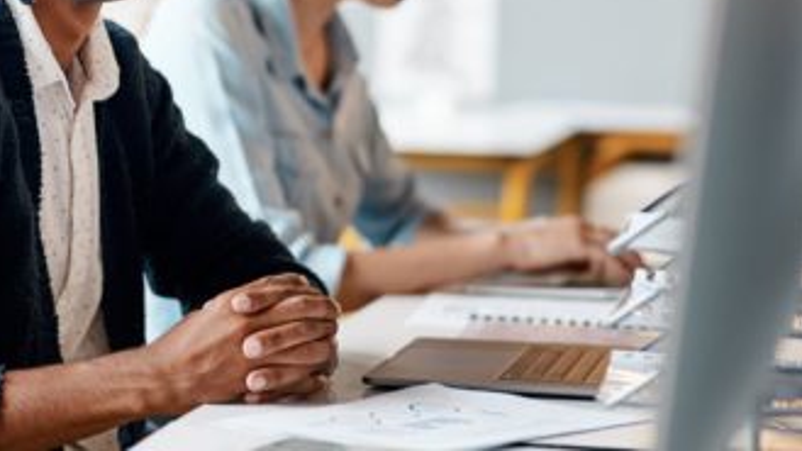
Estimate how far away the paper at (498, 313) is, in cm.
297.8
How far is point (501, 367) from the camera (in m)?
2.58
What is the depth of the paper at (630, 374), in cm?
248.6
